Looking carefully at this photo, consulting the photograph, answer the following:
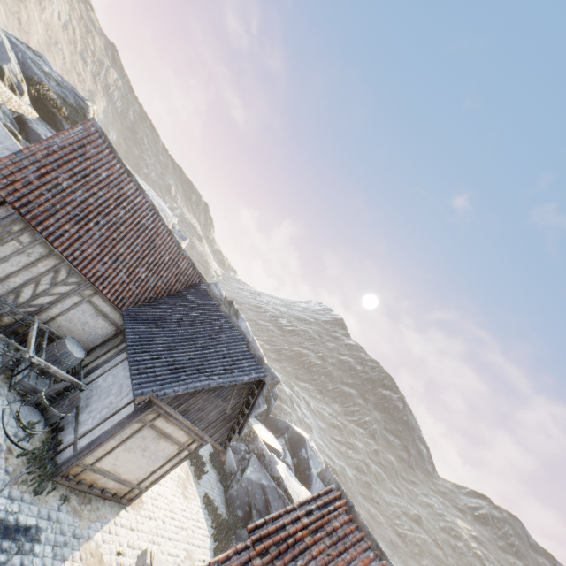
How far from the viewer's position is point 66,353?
913 centimetres

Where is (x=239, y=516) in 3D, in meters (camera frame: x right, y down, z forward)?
(-2.43, 12.98, 15.70)

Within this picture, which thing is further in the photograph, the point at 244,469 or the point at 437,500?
the point at 437,500

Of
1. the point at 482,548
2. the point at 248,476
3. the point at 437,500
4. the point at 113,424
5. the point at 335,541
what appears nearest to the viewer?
the point at 335,541

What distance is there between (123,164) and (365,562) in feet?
45.6

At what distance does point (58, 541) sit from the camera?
647 cm

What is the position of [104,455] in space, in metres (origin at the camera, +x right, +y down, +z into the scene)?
(-4.88, 4.74, 7.76)

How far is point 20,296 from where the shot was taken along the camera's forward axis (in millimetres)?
8703

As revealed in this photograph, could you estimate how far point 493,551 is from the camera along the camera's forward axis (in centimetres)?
6962

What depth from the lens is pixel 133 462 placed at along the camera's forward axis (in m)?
8.46

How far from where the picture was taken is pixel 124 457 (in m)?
8.18

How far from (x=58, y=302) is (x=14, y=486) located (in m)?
5.06

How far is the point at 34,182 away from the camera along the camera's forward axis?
809 cm

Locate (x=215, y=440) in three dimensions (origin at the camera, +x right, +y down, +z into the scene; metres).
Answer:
(-2.38, 5.55, 9.95)

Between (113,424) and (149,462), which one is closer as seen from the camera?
(113,424)

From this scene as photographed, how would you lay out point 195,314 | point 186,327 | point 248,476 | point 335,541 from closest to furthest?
point 335,541, point 186,327, point 195,314, point 248,476

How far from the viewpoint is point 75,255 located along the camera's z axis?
898cm

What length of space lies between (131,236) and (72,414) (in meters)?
6.27

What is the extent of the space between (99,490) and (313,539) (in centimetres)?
647

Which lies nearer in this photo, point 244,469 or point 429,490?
point 244,469

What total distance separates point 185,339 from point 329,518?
655 centimetres

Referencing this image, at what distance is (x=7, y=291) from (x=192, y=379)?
620 cm

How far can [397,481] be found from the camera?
7006 cm
